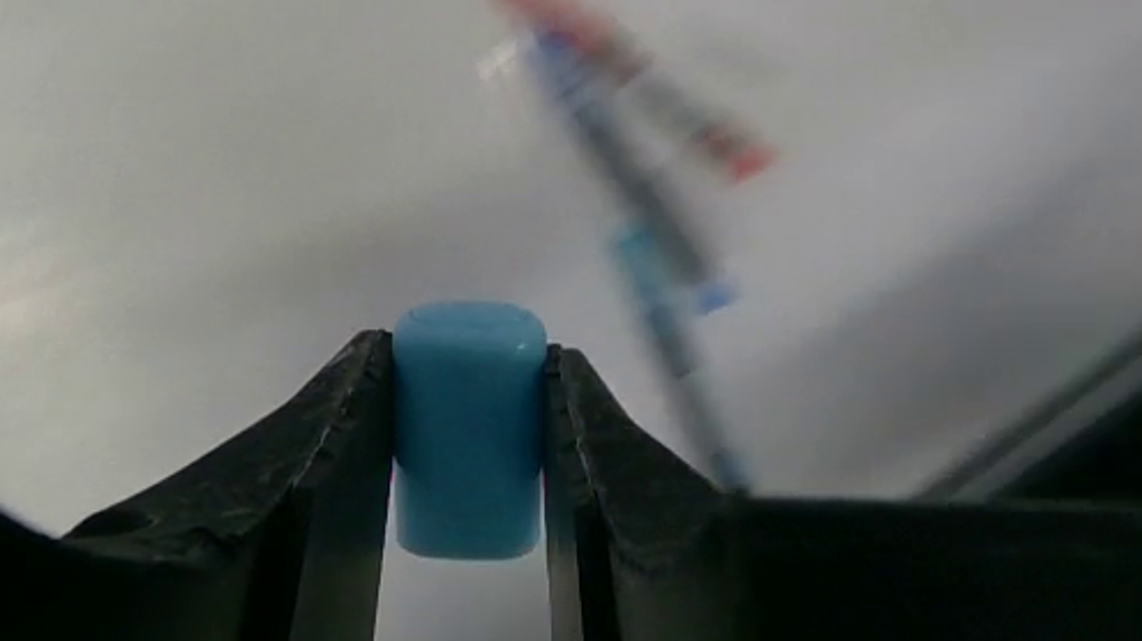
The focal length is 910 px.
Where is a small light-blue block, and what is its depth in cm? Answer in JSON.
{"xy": [467, 427], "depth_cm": 13.2}
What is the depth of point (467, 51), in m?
0.29
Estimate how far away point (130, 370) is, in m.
0.25
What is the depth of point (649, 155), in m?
0.32
